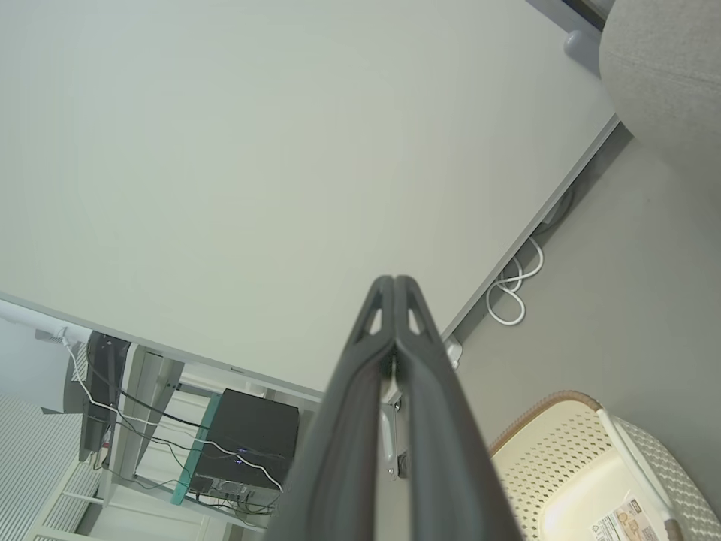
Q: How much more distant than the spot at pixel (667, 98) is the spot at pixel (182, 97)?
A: about 37.0 centimetres
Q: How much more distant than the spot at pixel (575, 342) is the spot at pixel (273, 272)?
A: about 18.1 centimetres
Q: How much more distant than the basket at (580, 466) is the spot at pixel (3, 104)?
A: about 13.1 centimetres
